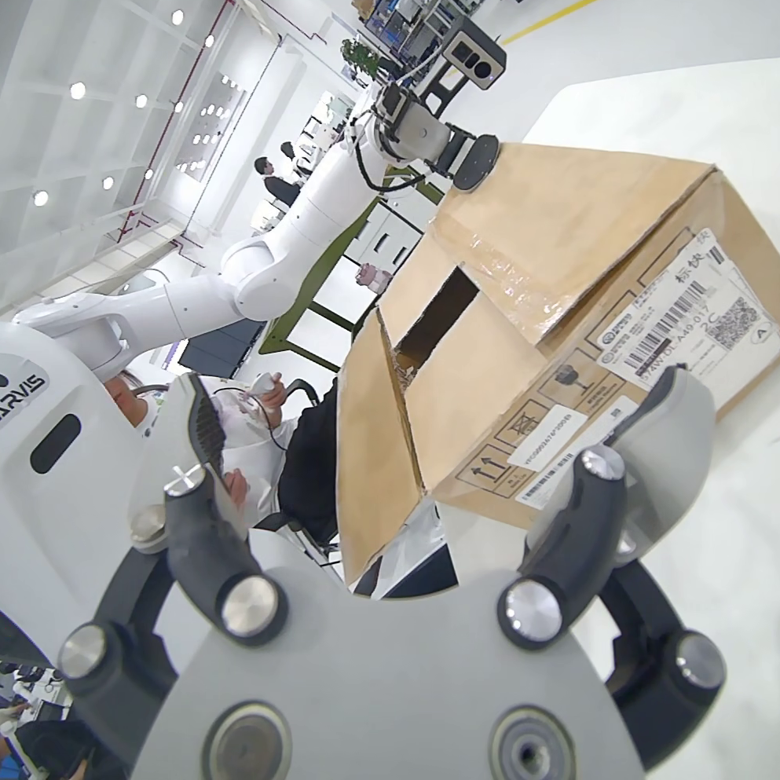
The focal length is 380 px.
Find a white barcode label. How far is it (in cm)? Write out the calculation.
Pixel: (700, 317)
Endpoints: (645, 387), (748, 284)
Span in the image = √((748 - 645)² + (387 - 284)²) = 146 px
True span ≈ 7.8 cm
Distance = focal length × true span / span in the image = 380 × 7.8 / 146 = 20.3 cm
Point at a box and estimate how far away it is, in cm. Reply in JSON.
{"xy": [550, 291], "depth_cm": 21.5}
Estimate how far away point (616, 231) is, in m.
0.192
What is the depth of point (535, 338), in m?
0.208
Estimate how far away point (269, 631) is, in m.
0.051
